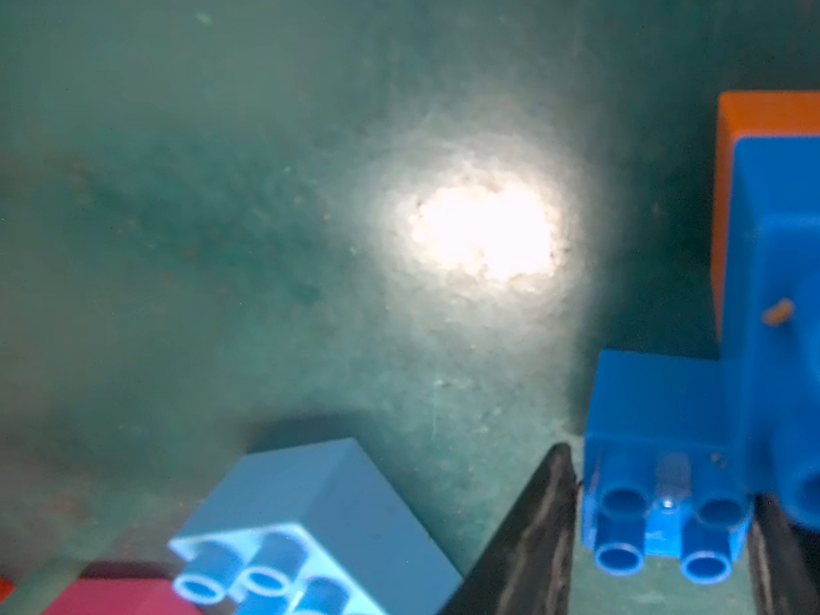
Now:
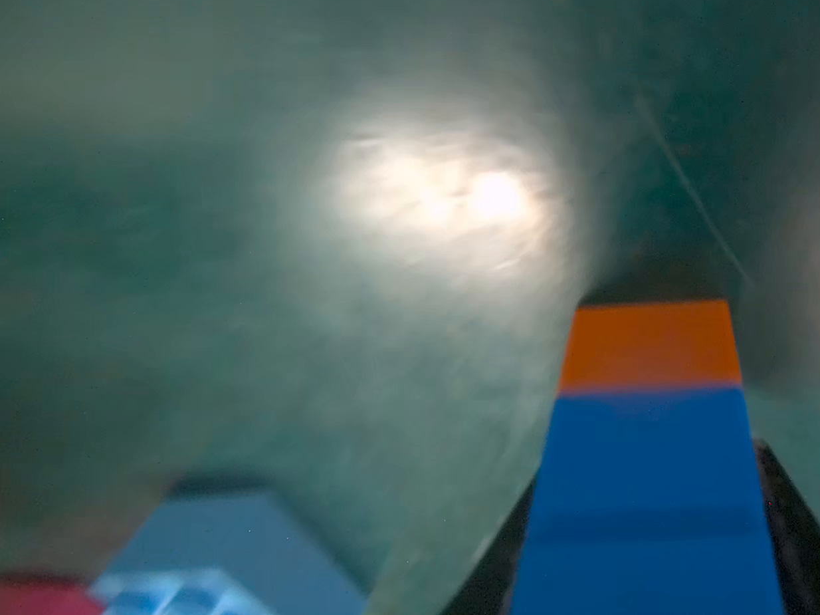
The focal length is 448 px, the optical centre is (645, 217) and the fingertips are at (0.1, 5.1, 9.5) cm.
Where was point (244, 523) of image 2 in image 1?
[324, 474]
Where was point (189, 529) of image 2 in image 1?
[266, 483]
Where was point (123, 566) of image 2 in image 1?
[197, 530]
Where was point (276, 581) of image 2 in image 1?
[360, 546]
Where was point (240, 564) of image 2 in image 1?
[322, 524]
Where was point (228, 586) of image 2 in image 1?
[310, 550]
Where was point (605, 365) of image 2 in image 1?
[794, 119]
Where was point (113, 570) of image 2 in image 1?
[187, 534]
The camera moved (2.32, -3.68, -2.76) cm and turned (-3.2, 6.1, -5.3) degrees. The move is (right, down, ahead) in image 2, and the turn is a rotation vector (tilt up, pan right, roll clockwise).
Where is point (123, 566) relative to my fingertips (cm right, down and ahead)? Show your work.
Match in image 1: (197, 530)
Lens distortion: small, but non-square pixels can throw off triangulation
Estimated depth ≈ 11.7 cm
Right of the camera ≈ -13.7 cm
Down from the camera ≈ 8.5 cm
From the fingertips = (right, down, depth) - fingertips = (-13.7, 8.5, 11.7) - (0.1, 5.1, 9.5) = (-13.8, 3.4, 2.2) cm
Would closing now pinch that exact spot? no
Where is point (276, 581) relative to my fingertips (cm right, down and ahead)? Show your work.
Match in image 1: (360, 546)
Lens distortion: small, but non-square pixels can throw off triangulation
Estimated depth ≈ 12.9 cm
Right of the camera ≈ -10.7 cm
Down from the camera ≈ 9.8 cm
From the fingertips = (right, down, depth) - fingertips = (-10.7, 9.8, 12.9) - (0.1, 5.1, 9.5) = (-10.8, 4.7, 3.4) cm
Would closing now pinch that exact spot? no
